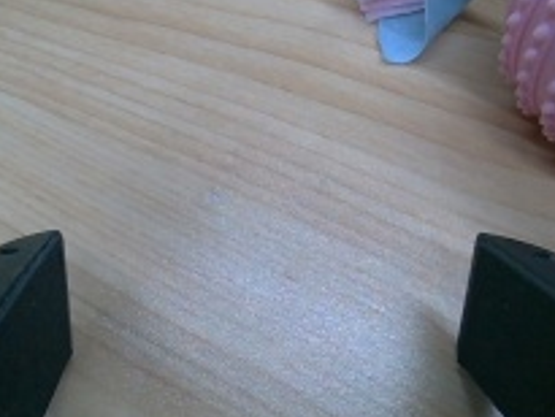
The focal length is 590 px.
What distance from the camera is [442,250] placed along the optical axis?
0.383ft

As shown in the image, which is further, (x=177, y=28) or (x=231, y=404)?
(x=177, y=28)

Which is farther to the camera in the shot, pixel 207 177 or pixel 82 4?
pixel 82 4

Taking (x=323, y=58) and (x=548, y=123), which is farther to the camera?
(x=323, y=58)

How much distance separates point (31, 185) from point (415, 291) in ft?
0.258

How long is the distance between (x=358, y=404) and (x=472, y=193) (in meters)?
0.051

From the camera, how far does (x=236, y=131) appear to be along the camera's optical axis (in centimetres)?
12.8

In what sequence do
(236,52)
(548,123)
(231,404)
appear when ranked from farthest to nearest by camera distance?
(236,52) > (548,123) > (231,404)

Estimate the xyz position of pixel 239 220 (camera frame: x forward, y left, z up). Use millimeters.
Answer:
(116, 8, -3)

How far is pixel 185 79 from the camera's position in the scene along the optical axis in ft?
0.444

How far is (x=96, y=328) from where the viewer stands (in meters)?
0.102

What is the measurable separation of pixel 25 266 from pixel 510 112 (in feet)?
0.357

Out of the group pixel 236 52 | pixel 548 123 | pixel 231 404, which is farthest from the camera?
pixel 236 52

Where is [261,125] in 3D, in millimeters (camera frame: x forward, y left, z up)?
(130, 4, 18)

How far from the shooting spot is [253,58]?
14.0cm

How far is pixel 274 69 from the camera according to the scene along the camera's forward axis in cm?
13.9

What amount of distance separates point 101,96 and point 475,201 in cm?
8.3

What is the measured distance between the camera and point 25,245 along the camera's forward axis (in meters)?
0.080

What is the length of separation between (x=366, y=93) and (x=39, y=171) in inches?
2.90

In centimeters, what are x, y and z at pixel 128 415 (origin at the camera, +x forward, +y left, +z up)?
(9.4, 2.5, -3.5)

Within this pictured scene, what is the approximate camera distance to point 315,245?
0.377 feet

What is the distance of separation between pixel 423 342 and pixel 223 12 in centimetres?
9.2

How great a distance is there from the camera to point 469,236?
0.119 metres
